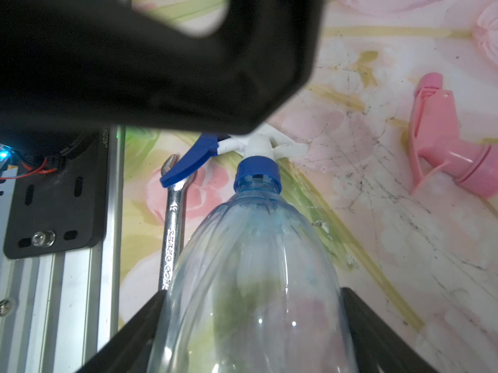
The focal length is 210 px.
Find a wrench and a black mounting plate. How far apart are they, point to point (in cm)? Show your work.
Wrench: at (171, 238), depth ≈ 15.6 cm
Black mounting plate: at (53, 199), depth ≈ 16.3 cm
Gap across the image ≈ 9.9 cm
Depth gap = 16.3 - 15.6 = 0.7 cm
Straight-line distance = sqrt(gap across the image^2 + depth gap^2) = sqrt(9.9^2 + 0.7^2) = 9.9 cm
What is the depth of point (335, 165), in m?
0.164
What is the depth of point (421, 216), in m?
0.149
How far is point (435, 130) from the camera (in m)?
0.149
